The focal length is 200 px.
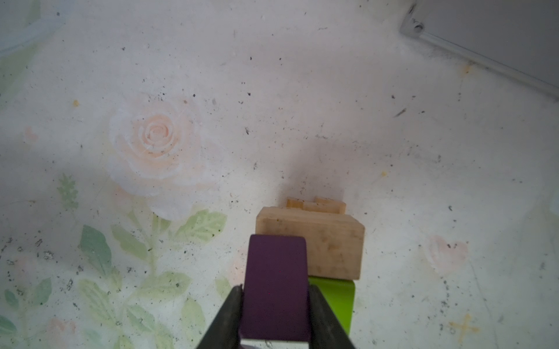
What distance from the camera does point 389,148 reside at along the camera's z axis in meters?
0.17

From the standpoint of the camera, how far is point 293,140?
17.6cm

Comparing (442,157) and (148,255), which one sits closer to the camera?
(442,157)

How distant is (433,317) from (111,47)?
0.38 metres

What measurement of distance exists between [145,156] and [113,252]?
0.323 feet

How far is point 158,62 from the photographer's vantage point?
0.18 meters

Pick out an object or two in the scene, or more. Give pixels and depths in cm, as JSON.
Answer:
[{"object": "purple block", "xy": [277, 272], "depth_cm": 9.1}, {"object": "tan block", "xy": [330, 244], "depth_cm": 10.7}]

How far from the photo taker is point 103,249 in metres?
0.20

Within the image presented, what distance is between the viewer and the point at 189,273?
0.19 metres

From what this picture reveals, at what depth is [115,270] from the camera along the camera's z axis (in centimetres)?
20.1

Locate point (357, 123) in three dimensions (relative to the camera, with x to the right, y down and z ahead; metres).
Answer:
(0.073, -0.050, 0.171)

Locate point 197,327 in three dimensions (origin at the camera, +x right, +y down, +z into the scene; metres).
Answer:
(-0.078, 0.135, 0.198)

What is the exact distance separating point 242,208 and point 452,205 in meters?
0.18

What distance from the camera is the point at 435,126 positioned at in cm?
16.6

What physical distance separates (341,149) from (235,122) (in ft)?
0.32

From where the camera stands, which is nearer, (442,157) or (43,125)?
(442,157)

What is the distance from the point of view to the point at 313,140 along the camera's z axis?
0.574 ft
